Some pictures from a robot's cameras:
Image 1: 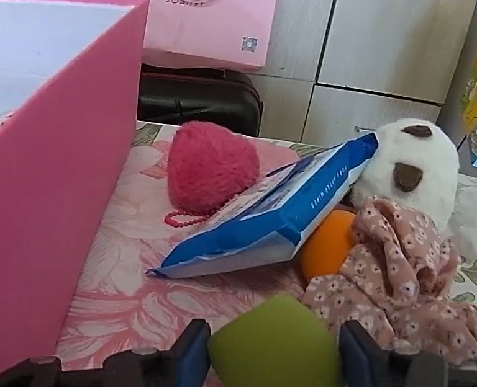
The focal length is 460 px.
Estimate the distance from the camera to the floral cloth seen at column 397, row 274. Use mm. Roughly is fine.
about 184 mm
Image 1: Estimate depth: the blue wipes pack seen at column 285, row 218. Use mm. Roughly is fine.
about 189 mm
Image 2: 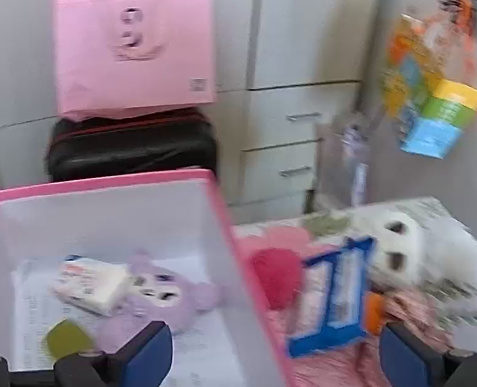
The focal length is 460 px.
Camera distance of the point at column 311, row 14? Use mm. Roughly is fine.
about 1078 mm
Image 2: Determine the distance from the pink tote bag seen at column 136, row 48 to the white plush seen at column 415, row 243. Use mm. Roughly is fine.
about 654 mm
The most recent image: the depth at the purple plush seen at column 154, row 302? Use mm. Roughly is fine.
about 382 mm
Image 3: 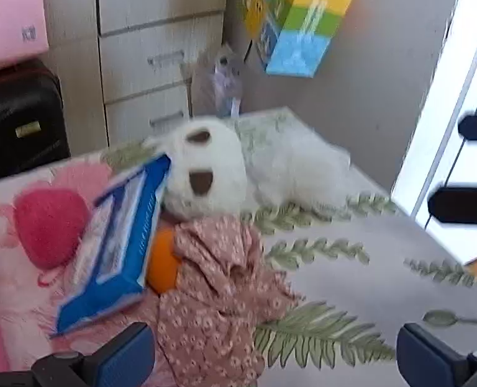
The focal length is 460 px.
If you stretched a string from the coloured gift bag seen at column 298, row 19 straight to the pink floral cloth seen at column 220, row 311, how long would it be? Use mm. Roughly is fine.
about 615 mm
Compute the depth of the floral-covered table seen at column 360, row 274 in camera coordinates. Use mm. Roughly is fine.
about 342 mm
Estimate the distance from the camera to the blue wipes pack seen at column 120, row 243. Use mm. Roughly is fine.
about 278 mm
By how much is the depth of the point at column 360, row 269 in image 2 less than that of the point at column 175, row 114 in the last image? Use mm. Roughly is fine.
858 mm
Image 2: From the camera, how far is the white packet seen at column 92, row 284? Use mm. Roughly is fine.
about 387 mm
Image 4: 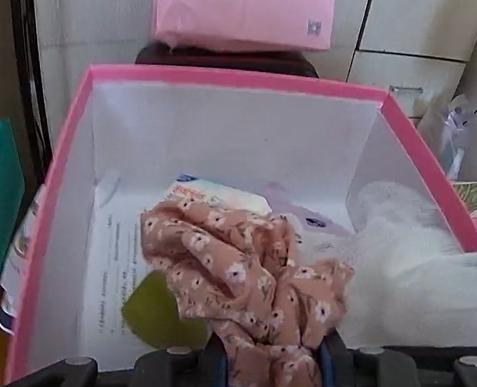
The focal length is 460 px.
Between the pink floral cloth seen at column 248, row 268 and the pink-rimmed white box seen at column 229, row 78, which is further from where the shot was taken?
the pink-rimmed white box
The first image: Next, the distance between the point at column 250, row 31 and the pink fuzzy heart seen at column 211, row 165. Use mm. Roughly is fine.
about 587 mm
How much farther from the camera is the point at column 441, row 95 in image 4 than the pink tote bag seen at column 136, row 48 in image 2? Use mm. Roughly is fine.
284 mm
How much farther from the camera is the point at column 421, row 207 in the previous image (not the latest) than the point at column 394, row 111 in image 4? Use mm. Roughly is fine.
595 mm
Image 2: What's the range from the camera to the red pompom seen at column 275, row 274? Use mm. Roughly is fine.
about 428 mm
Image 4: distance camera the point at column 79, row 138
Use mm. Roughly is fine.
about 253 mm
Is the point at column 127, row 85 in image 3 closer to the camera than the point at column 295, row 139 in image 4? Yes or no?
no
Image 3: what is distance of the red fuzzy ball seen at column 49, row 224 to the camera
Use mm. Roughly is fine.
about 310 mm
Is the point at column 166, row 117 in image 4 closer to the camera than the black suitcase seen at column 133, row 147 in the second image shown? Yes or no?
yes
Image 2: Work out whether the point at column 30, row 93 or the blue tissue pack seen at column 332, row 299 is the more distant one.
the point at column 30, row 93
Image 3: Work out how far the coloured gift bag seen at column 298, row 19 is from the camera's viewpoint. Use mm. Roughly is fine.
about 750 mm
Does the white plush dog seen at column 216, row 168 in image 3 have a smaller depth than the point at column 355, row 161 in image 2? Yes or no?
yes
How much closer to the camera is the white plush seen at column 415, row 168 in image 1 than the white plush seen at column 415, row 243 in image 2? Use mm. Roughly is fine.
188 mm
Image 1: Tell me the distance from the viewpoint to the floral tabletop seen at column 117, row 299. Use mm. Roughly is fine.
about 209 mm
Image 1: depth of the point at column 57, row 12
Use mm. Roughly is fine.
about 288 mm
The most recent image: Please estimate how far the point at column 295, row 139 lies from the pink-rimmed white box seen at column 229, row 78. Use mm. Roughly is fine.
about 67 mm
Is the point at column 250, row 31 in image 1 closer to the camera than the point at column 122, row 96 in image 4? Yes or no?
no
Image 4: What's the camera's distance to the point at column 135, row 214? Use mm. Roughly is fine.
about 327 mm
